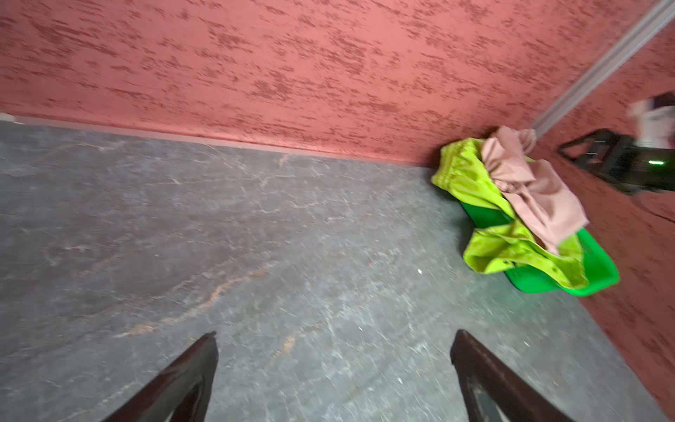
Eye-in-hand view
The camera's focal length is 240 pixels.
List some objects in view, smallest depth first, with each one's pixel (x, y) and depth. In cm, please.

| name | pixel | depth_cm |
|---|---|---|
| green plastic tray | [601, 273] | 52.3 |
| pink cloth | [553, 213] | 52.4 |
| yellow-green cloth | [461, 172] | 56.0 |

